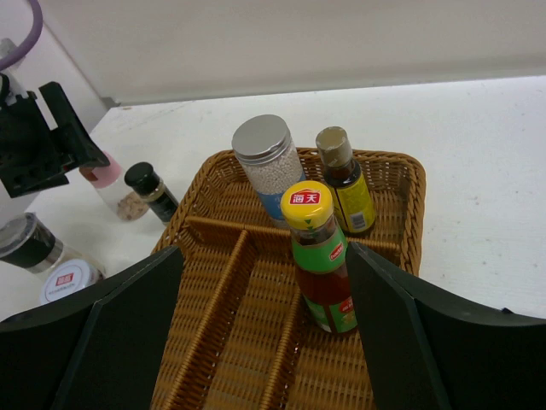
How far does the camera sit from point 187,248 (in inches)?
17.36

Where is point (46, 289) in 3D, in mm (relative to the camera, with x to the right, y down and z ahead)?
(-250, 90, 364)

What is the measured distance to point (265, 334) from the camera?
35.9cm

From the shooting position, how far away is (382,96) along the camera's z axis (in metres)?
0.561

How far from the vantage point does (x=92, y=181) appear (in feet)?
1.556

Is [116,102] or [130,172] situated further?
[116,102]

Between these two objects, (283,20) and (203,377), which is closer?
(203,377)

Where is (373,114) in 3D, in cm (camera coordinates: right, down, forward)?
(15.9, -15.1, 54.1)

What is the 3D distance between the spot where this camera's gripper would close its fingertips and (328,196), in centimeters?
7.5

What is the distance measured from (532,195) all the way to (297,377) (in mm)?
335

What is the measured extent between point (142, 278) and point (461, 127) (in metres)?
0.499

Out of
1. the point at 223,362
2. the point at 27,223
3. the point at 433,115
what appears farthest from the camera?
the point at 433,115

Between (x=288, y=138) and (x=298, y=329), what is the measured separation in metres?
0.183

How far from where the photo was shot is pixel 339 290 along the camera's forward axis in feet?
0.861

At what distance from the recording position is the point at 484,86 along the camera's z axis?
1.675 feet

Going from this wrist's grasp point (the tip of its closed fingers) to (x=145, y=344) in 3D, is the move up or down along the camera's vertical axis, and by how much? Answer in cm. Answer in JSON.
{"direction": "down", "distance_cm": 2.5}

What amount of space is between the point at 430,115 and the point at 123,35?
62.1 cm

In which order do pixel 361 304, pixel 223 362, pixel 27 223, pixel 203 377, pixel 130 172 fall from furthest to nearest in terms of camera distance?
pixel 130 172 → pixel 27 223 → pixel 223 362 → pixel 203 377 → pixel 361 304

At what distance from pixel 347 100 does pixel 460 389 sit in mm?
571

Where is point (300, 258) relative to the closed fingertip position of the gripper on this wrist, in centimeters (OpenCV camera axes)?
(2.4, 1.7, 9.2)

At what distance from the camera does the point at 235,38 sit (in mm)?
628

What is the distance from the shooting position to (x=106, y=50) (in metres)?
0.735

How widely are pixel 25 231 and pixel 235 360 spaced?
0.279 m

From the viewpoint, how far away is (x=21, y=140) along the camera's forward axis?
0.343 meters

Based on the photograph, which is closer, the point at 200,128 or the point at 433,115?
the point at 433,115

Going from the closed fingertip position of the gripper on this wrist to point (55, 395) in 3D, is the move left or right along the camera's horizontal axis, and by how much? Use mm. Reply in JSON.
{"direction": "left", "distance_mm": 39}

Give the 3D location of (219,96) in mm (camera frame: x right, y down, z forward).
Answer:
(-122, -247, 747)
